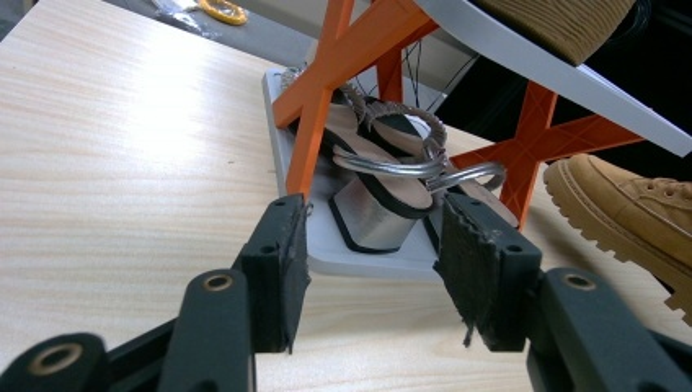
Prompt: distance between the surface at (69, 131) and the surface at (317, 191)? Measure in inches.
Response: 6.5 inches.

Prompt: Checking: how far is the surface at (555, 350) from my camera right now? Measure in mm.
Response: 64 millimetres.

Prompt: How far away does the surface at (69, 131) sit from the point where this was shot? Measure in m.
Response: 0.219 metres.

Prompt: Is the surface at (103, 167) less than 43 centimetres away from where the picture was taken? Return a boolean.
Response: True

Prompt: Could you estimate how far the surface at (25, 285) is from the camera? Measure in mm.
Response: 152 millimetres.

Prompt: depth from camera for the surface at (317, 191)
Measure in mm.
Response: 280 millimetres.

